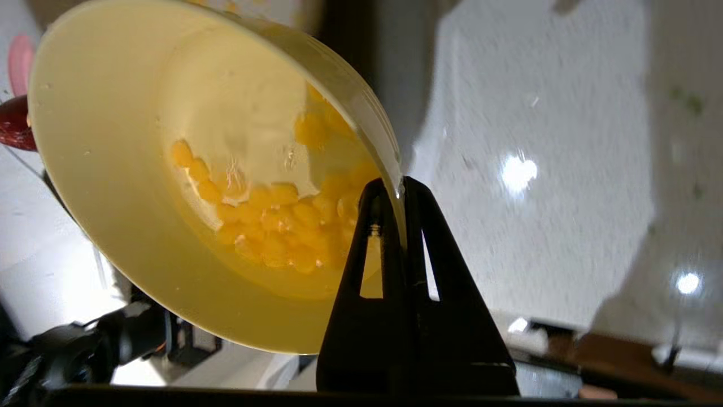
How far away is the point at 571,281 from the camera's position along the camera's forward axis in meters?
0.35

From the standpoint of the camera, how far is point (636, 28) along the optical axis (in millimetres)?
261

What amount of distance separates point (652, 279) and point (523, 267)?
0.352 ft

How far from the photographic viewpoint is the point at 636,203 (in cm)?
30.4

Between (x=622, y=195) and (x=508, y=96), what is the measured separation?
0.420 feet

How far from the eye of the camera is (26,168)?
0.66m

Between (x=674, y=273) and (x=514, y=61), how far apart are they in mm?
231

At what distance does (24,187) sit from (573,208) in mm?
921

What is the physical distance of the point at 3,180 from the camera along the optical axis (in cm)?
71.2

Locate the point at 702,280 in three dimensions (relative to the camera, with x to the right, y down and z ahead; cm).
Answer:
(29.0, 6.5, 30.7)

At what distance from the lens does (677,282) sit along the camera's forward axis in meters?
0.32

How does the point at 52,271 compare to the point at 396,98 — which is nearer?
the point at 396,98

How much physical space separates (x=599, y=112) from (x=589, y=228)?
104mm

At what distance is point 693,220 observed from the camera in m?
0.29

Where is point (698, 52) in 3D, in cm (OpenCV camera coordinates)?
(23.4, -10.7, 25.2)

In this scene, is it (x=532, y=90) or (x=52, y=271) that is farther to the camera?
(x=52, y=271)

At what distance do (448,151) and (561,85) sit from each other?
11.1 centimetres

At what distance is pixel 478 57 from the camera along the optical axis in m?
0.32

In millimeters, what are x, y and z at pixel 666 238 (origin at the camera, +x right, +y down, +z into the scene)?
(257, 29, 305)

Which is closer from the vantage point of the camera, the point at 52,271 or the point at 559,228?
the point at 559,228

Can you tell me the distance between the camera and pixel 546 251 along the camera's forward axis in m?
0.35
